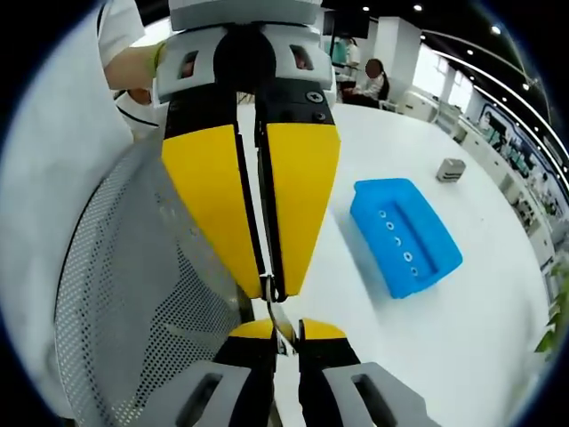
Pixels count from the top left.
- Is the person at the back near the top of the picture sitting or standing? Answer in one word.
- Sitting
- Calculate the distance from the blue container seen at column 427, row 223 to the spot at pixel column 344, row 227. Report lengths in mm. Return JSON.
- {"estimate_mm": 139}
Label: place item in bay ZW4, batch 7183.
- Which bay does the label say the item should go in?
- The label says the item should go in bay ZW4.
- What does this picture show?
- A wide-angle view of yellow and black gripper fingers over a white table with a mesh basket and a blue container, with people in a bright room behind.
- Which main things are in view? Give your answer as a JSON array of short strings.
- ["yellow and black gripper fingers", "blue container", "grey mesh basket", "small grey object", "white table", "seated person"]
